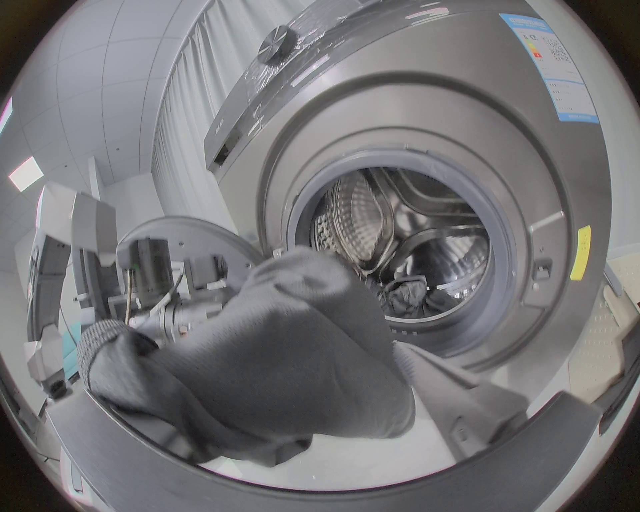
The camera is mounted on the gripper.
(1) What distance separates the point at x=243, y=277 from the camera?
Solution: The point at x=243, y=277 sits about 29.9 centimetres away.
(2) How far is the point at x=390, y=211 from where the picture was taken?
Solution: It's about 43.5 centimetres away.
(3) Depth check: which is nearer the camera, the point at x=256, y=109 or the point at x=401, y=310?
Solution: The point at x=256, y=109 is the nearer one.
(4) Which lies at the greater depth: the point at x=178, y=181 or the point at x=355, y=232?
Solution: The point at x=178, y=181, it's more distant.
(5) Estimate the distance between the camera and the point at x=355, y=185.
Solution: 47.9 centimetres from the camera.
